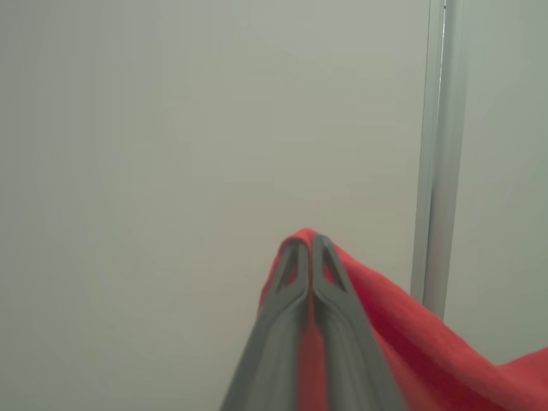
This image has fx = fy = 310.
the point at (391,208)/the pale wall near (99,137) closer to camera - The pale wall near (99,137).
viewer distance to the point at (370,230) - 19 inches.
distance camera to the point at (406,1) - 17 inches.
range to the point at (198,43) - 15 inches.
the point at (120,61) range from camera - 15 inches.
